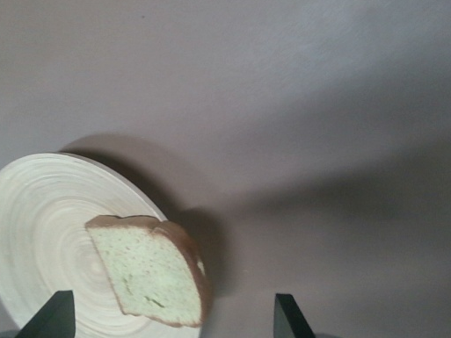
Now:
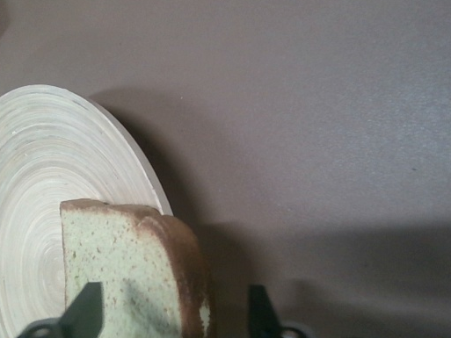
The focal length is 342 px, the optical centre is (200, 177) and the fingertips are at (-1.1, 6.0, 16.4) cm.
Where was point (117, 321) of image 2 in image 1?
[153, 282]
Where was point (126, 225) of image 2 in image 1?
[143, 233]
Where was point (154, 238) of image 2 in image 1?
[164, 237]
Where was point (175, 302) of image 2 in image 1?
[185, 265]
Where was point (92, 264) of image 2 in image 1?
[125, 256]
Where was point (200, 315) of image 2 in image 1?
[198, 266]
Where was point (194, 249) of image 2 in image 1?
[186, 236]
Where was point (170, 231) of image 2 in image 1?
[171, 232]
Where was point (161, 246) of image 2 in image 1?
[169, 240]
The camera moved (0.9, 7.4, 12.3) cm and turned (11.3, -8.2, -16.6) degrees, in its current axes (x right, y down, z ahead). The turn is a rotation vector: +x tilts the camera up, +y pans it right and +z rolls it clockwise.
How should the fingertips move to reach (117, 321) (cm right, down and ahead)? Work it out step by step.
Same point in image 1: (153, 282)
Lens distortion: small
Corrected for the turn = (153, 282) rotated by (-11.3, 8.2, 16.6) degrees = (160, 346)
Disparity in x = 160 − 117 = 43 px
Pixels from centre = 160 − 200 = -40 px
Depth = (focal length × move right − pixels from centre × move ahead) / disparity = (342 × 0.9 − (-40) × 12.3) / 43 = (307.8 − (-492)) / 43 = 799.8 / 43 = 18.6 cm
Right of the camera = (x − centre x) × depth / focal length = (117 − 200) × 18.6 / 342 = -4.5 cm
Down from the camera = (y − centre y) × depth / focal length = (321 − 177) × 18.6 / 342 = 7.8 cm
Offset = (right, down, depth) − fingertips = (-4.5, 7.8, 18.6) − (-1.1, 6.0, 16.4) = (-3.4, 1.8, 2.2) cm
Between the fingers? no
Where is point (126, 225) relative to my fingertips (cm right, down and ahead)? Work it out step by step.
Same point in image 1: (143, 233)
Lens distortion: small
Corrected for the turn = (143, 233) rotated by (-11.3, 8.2, 16.6) degrees = (166, 290)
Disparity in y = 290 − 225 = 65 px
Pixels from centre = 290 − 177 = 113 px
Depth = (focal length × move down − pixels from centre × move ahead) / disparity = (342 × 7.4 − 113 × 12.3) / 65 = (2530.8 − 1389.9) / 65 = 1140.9 / 65 = 17.6 cm
Right of the camera = (x − centre x) × depth / focal length = (126 − 200) × 17.6 / 342 = -3.8 cm
Down from the camera = (y − centre y) × depth / focal length = (225 − 177) × 17.6 / 342 = 2.5 cm
Offset = (right, down, depth) − fingertips = (-3.8, 2.5, 17.6) − (-1.1, 6.0, 16.4) = (-2.7, -3.5, 1.2) cm
Between the fingers? no
